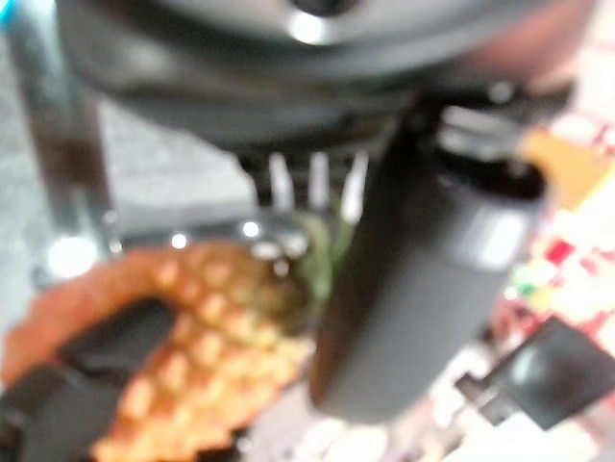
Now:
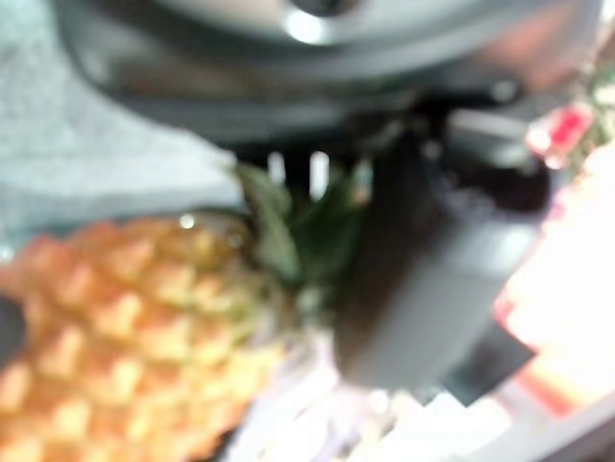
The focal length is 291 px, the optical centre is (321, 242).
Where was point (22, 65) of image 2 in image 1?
hidden
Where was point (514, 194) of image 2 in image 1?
on the gripper
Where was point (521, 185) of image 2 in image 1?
on the gripper
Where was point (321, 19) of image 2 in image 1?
on the gripper
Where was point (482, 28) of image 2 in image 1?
on the gripper
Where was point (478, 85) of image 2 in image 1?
on the gripper
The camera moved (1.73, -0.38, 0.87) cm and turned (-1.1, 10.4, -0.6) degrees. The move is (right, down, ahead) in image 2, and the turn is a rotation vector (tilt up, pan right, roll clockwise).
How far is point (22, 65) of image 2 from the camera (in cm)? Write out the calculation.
In image 1: hidden, so can't triangulate
Depth ≈ 33.0 cm
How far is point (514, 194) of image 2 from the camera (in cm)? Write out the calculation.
In image 1: it moves with the camera, so can't triangulate
Depth ≈ 5.0 cm
